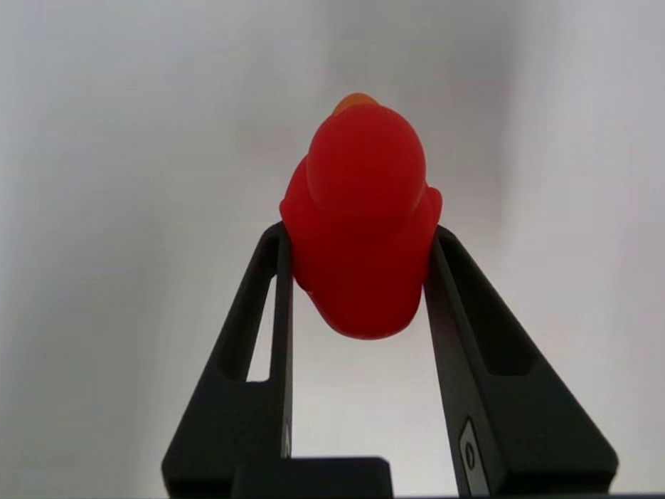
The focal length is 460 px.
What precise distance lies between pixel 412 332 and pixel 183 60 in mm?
155

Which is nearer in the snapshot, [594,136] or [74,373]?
[594,136]

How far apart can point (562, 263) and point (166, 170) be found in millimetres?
172

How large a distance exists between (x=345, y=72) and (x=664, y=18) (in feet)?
0.417

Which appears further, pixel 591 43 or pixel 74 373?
pixel 74 373

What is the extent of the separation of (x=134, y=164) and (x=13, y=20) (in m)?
0.092

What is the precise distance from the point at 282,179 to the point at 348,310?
0.103m

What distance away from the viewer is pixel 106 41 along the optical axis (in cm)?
20.7

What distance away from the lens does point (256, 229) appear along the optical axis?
19.8 centimetres

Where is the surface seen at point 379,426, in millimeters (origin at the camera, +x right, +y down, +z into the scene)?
(20, 74, 191)

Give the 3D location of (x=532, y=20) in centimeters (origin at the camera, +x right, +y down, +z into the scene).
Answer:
(8.1, -9.3, 18.8)

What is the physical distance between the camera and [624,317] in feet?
0.597

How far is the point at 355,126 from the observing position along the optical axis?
0.097m

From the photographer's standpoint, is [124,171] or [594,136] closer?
[594,136]

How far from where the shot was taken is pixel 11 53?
212mm

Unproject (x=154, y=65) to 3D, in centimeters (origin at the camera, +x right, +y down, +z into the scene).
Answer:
(-8.0, -8.2, 20.5)

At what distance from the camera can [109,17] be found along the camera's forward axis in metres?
0.207

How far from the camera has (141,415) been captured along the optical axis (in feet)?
0.664

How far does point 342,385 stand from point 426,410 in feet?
0.118

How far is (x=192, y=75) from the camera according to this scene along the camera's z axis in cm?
20.3

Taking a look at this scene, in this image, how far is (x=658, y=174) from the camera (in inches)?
7.15
